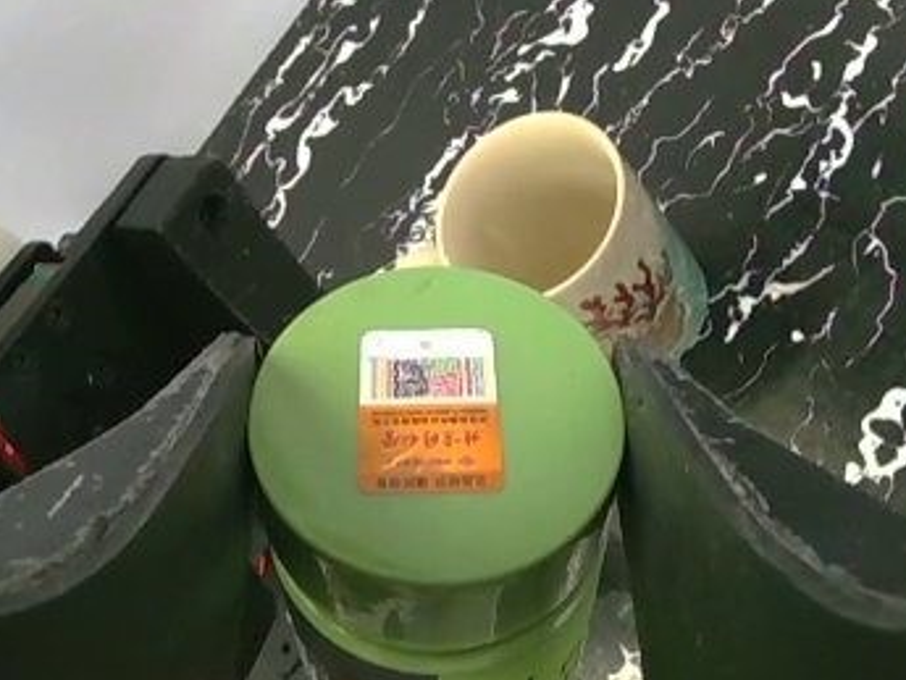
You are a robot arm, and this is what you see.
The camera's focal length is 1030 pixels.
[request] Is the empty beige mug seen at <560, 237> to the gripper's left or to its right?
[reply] Right.
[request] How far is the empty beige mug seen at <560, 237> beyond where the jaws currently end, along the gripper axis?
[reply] 8.9 in.
